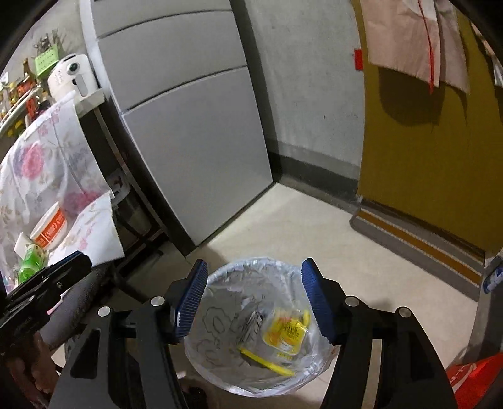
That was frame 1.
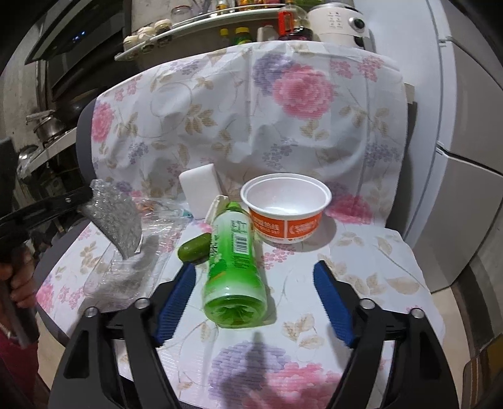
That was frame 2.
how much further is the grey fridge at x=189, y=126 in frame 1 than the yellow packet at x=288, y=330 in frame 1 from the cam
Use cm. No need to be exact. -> 17 centimeters
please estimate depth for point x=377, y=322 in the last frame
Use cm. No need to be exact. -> 6 centimeters
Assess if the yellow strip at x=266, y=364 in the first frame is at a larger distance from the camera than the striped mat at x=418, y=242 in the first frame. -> no
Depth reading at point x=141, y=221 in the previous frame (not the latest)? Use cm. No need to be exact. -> 75 centimeters
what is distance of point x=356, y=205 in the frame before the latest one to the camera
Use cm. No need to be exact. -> 78 centimeters
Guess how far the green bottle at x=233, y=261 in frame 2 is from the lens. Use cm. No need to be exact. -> 20 centimeters
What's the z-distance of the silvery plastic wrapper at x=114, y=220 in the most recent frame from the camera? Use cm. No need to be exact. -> 21 centimeters
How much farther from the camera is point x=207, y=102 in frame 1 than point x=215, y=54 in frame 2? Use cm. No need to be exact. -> 28 centimeters
